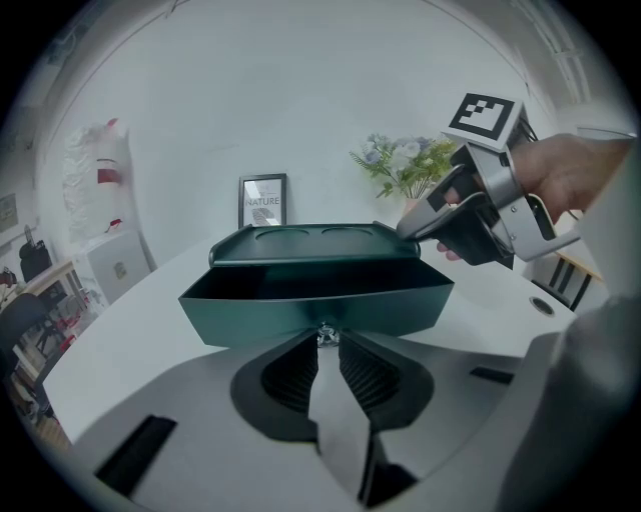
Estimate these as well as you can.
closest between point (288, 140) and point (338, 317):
point (338, 317)
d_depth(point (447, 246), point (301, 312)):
1.1 in
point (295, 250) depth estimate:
6.5 in
